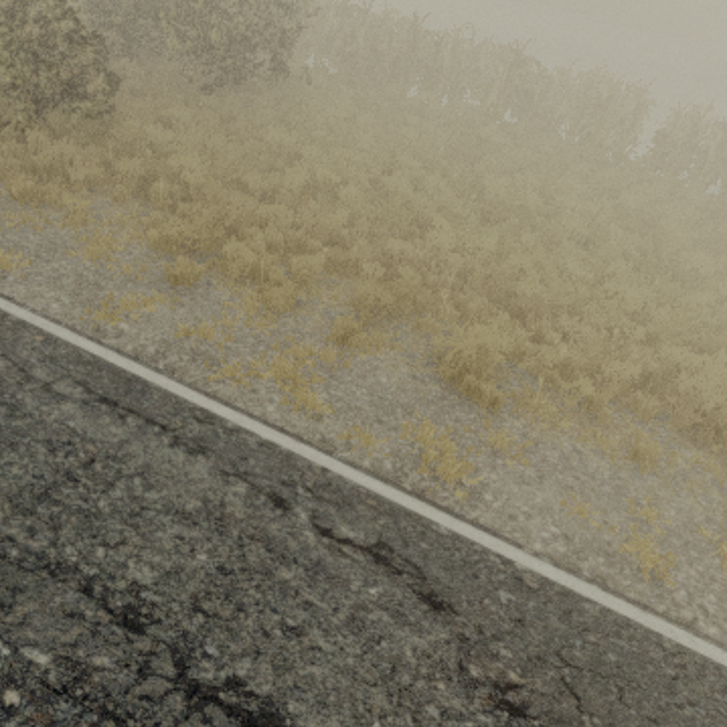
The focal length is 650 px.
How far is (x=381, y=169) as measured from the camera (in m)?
12.9

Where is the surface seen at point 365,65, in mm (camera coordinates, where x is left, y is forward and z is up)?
(10, 19124, 8569)

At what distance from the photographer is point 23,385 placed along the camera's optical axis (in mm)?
6002

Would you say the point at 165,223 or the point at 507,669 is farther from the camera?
the point at 165,223

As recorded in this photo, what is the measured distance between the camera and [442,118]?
16.9m

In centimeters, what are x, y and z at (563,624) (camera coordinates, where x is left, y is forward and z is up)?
(-159, 526, -211)

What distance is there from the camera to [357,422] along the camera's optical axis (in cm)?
696

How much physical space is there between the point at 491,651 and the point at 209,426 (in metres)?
3.18

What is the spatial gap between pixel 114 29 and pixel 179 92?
2915 millimetres

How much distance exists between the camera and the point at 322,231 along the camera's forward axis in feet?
33.1

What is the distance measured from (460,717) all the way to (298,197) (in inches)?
367

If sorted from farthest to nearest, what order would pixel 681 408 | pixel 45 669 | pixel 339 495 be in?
pixel 681 408 > pixel 339 495 > pixel 45 669

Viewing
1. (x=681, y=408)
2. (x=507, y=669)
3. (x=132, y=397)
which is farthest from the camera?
(x=681, y=408)

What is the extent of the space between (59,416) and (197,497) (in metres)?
1.59

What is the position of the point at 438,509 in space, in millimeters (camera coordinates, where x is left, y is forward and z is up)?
(-676, 6026, -1361)

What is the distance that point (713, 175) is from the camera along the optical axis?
15.5 meters

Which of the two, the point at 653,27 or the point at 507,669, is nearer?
the point at 507,669

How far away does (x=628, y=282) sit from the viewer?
418 inches

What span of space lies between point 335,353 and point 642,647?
4289 millimetres

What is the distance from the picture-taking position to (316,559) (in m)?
5.18

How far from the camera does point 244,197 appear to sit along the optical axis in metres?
10.4

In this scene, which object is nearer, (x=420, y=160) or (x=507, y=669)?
(x=507, y=669)
